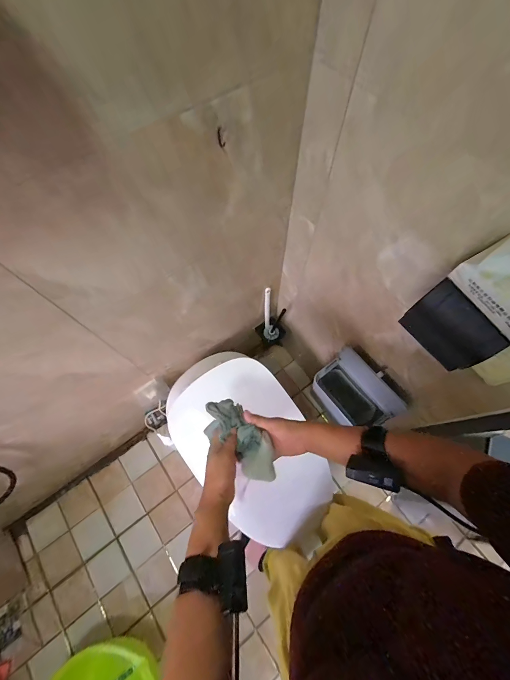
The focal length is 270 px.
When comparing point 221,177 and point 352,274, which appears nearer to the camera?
point 221,177

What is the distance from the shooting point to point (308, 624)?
0.34 metres

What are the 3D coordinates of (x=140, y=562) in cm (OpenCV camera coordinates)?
(-47.9, 93.2, 114.8)

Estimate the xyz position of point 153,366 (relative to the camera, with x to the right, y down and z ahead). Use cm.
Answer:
(-34.9, 9.1, 94.6)

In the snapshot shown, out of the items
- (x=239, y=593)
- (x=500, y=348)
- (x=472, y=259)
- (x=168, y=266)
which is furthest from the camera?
(x=168, y=266)

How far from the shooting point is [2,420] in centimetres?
70.6

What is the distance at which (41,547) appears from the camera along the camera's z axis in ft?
3.73

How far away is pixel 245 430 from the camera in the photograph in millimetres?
504

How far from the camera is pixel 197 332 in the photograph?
1.03 metres

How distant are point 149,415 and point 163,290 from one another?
73.1 centimetres

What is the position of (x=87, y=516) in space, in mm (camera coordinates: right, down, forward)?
(-724, 764, 1185)

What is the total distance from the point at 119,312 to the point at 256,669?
1296 millimetres

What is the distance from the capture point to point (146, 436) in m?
1.30

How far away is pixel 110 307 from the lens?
63.8 cm

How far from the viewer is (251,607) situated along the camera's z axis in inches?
41.43

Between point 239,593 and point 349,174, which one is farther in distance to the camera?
point 349,174

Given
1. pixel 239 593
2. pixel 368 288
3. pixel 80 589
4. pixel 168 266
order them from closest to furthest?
pixel 239 593 < pixel 168 266 < pixel 368 288 < pixel 80 589

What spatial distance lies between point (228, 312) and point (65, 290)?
64.8 cm

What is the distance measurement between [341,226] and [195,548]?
2.305ft

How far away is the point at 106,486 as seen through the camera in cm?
121.9

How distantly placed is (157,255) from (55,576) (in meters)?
1.38

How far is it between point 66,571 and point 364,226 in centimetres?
163.3
